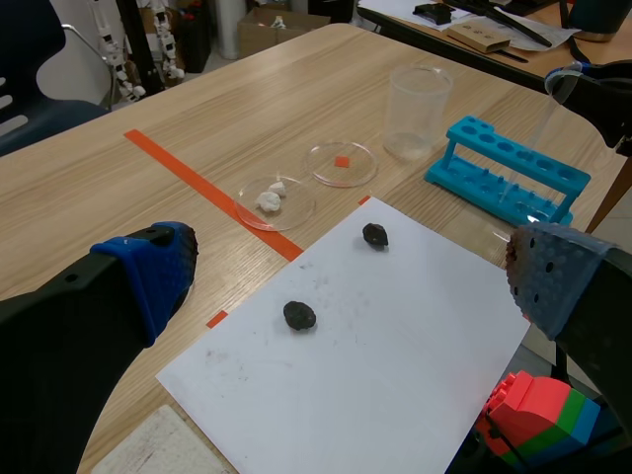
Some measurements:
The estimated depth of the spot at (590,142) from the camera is 560 mm.
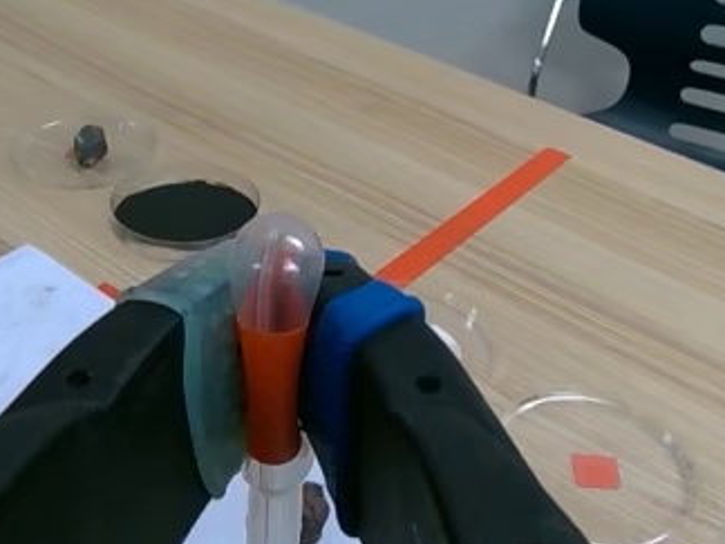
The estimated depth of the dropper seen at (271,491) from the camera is 121 mm.
